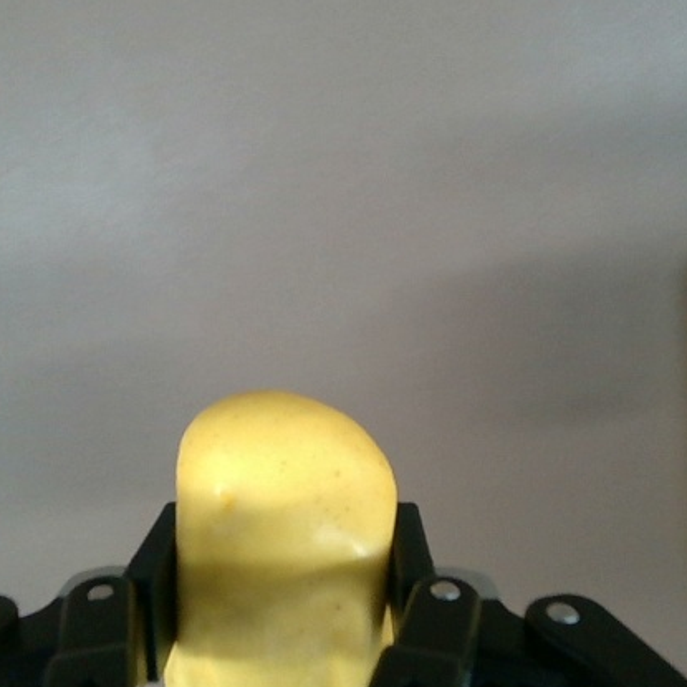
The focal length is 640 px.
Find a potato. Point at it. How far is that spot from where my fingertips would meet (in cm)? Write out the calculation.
Where the fingertips would meet: pixel (290, 564), depth ≈ 16.4 cm
Potato: pixel (283, 555), depth ≈ 12.3 cm
Ahead = object depth − fingertip depth = 12.3 − 16.4 = -4.1 cm
Right of the fingertips ≈ 0.1 cm
Down from the fingertips ≈ -1.7 cm
Total distance = √(ahead² + right² + down²) = √((-4.1)² + 0.1² + (-1.7)²) = 4.4 cm
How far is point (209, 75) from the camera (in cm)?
33.3
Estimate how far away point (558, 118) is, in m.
0.324
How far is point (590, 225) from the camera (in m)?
0.335
